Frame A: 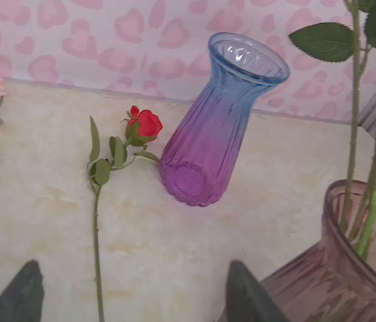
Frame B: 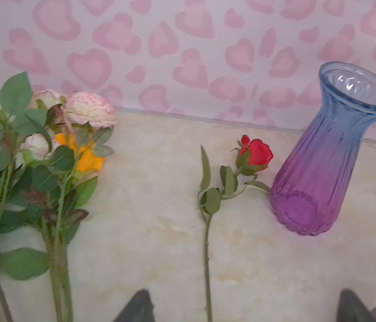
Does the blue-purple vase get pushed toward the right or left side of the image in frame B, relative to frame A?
right
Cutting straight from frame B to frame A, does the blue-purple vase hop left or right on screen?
left
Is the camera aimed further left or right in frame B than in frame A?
left
